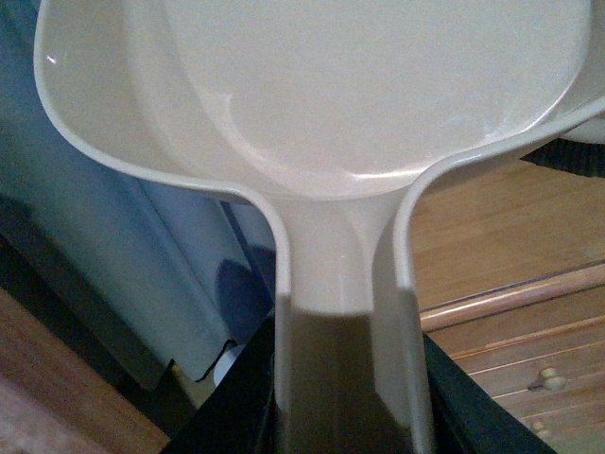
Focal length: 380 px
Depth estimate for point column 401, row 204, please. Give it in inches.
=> Along the camera's viewing axis, point column 401, row 204 is 3 inches out.
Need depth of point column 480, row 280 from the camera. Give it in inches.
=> Point column 480, row 280 is at a depth of 14 inches.
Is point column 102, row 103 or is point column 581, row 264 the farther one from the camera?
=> Of point column 102, row 103 and point column 581, row 264, the more remote from the camera is point column 581, row 264.
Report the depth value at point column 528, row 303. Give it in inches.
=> From the lens, point column 528, row 303 is about 14 inches away.
